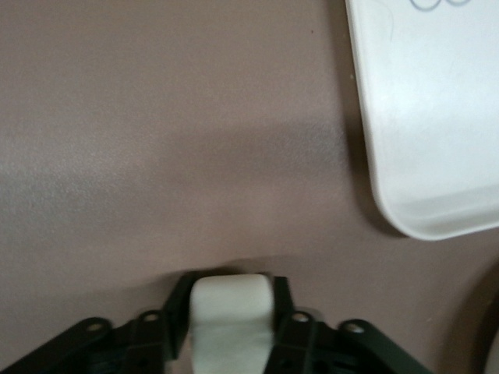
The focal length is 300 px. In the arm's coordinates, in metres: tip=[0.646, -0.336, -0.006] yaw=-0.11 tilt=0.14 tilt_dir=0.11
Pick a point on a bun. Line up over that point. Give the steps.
Bun: at (231, 308)
Where the gripper would land: (232, 304)
Error right in the picture ≈ -0.003 m
Error up in the picture ≈ 0.016 m
Picture right, in the arm's axes = (cos(yaw), sin(yaw)) = (cos(-0.11), sin(-0.11)) = (0.994, -0.110)
Picture up, in the arm's axes = (-sin(yaw), cos(yaw)) = (0.110, 0.994)
Move = error right * picture right + error up * picture up = -0.003 * (0.994, -0.110) + 0.016 * (0.110, 0.994) = (-0.001, 0.016) m
New position = tip + move = (0.646, -0.336) + (-0.001, 0.016) = (0.645, -0.320) m
Distance to move = sqrt((-0.001)^2 + 0.016^2) = 0.016 m
Lined up to begin with (within 0.02 m)? 0.016 < 0.02, so yes
